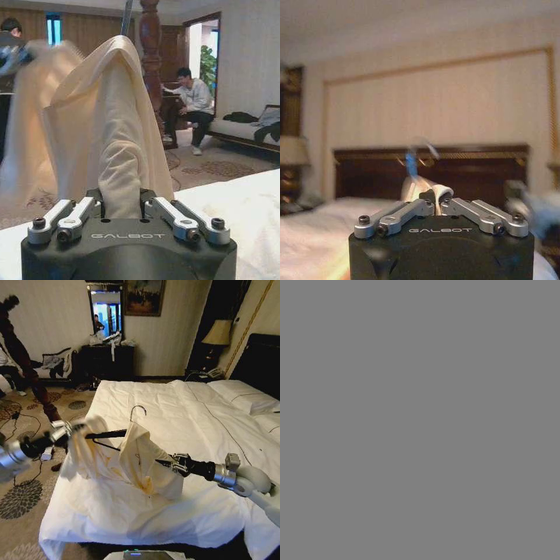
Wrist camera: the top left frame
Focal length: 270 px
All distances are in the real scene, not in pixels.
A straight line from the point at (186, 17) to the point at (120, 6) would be 1.35 m long.
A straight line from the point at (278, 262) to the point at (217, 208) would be 0.23 m long.
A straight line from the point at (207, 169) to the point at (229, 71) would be 2.08 m long.
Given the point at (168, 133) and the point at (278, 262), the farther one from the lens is the point at (168, 133).
